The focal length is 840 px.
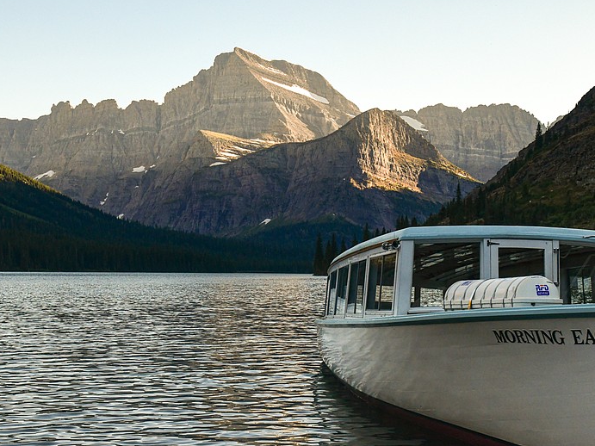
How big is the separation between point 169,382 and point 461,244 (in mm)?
14841

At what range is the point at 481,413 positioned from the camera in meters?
18.5

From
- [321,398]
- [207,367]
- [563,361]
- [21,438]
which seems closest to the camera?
[563,361]

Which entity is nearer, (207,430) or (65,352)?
(207,430)

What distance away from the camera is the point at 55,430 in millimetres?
22440

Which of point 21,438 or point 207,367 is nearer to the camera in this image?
point 21,438

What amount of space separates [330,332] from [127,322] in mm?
37384

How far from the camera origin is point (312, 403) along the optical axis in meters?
27.6

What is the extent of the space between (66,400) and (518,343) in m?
16.3

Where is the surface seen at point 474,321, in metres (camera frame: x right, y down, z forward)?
(3.69, 2.06, 17.43)

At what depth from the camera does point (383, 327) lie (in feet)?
69.5

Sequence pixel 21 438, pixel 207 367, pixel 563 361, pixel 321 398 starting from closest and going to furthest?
1. pixel 563 361
2. pixel 21 438
3. pixel 321 398
4. pixel 207 367

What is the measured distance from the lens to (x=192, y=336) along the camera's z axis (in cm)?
5263

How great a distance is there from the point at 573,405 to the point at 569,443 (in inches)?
36.8

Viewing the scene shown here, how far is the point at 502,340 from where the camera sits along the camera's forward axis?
17150mm

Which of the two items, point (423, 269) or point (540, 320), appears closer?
point (540, 320)

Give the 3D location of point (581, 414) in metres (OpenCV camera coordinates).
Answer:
(5.43, 3.66, 15.94)

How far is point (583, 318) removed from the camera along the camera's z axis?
1546 cm

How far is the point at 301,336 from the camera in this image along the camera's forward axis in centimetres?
5435

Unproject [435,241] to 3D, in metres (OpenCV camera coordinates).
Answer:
(3.50, 0.48, 21.30)

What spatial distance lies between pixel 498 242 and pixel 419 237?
197 cm

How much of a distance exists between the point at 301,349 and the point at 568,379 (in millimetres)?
30458

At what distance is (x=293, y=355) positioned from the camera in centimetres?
4249
